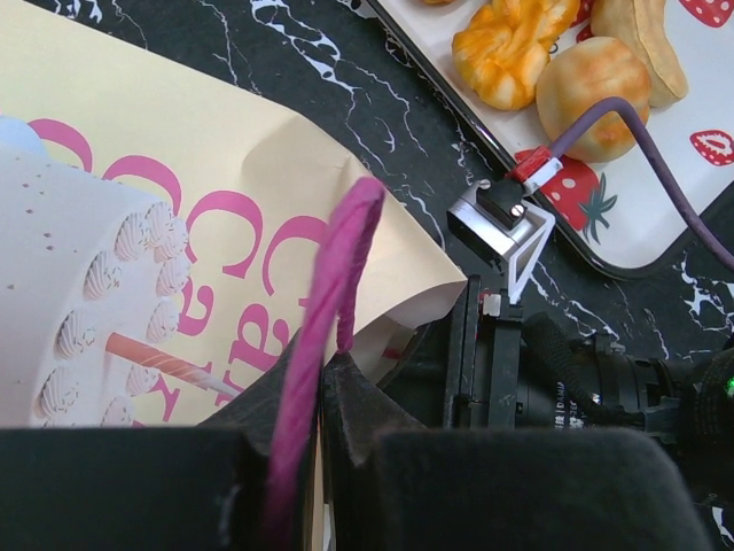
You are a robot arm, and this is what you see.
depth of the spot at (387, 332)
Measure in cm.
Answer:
21.8 cm
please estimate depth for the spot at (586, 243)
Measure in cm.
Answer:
35.3 cm
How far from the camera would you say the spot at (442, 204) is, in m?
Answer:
0.351 m
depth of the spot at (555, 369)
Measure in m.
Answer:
0.204 m
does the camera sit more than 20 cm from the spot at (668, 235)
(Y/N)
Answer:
Y
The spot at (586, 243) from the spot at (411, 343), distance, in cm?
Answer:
20.1 cm
